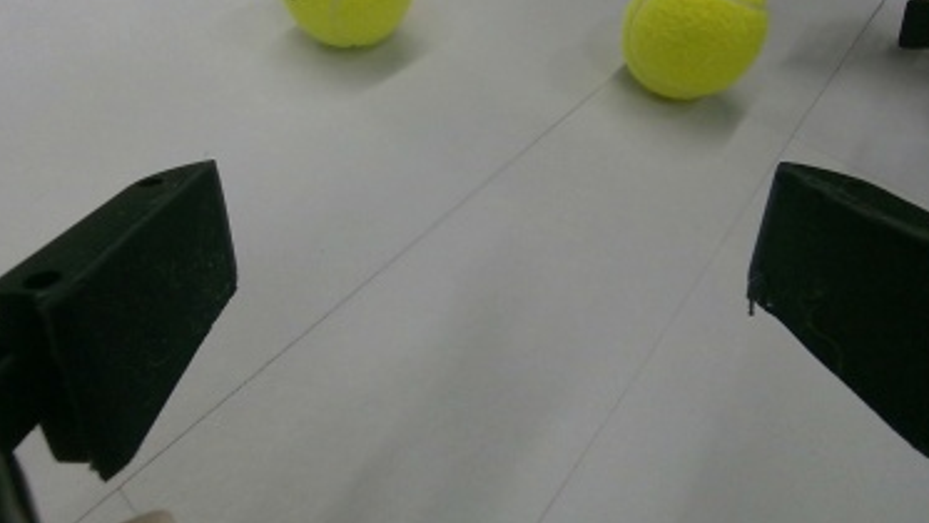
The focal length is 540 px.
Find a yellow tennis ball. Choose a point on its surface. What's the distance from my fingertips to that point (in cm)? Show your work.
Where the fingertips would meet: pixel (481, 205), depth ~ 10.8 cm
Yellow tennis ball: pixel (698, 21), depth ~ 24.0 cm
Ahead = object depth - fingertip depth = 24.0 - 10.8 = 13.2 cm
Right of the fingertips ~ 10.3 cm
Down from the fingertips ~ -8.8 cm
Distance = sqrt(ahead**2 + right**2 + down**2) = sqrt(13.2**2 + 10.3**2 + (-8.8)**2) = 18.9 cm
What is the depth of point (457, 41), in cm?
30.2
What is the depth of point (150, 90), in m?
0.25
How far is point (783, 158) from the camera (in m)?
0.26
